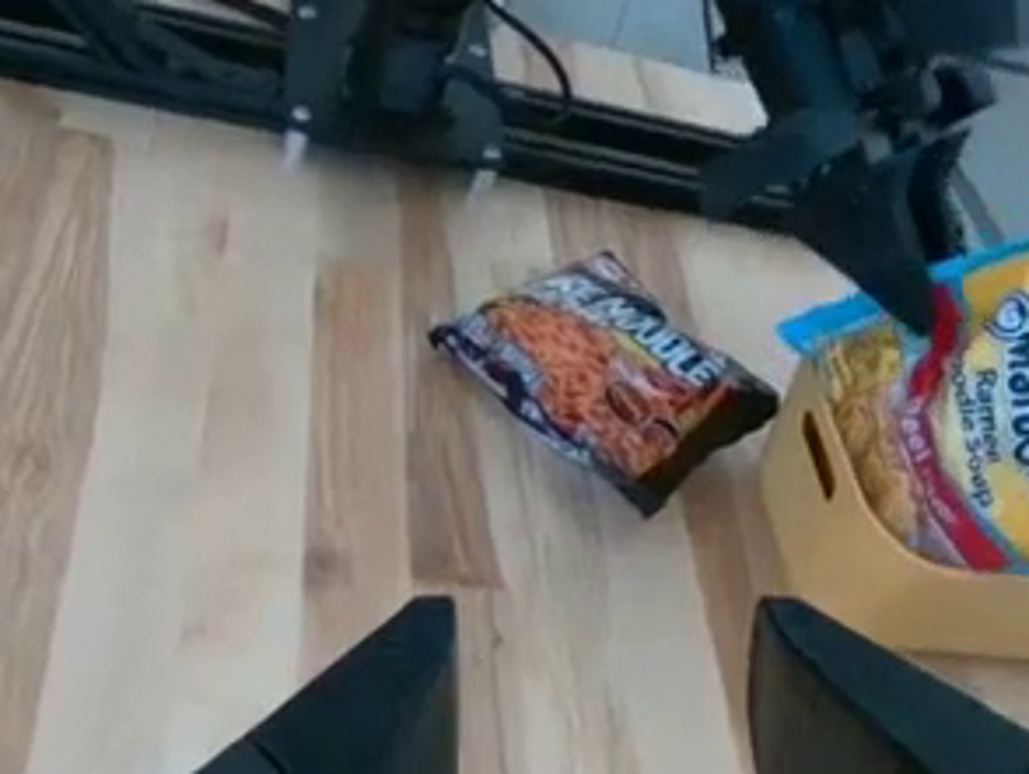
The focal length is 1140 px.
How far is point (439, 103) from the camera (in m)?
0.640
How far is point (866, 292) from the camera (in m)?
0.468
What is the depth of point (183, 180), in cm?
58.4
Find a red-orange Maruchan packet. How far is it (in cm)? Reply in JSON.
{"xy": [638, 401], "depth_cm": 50.7}
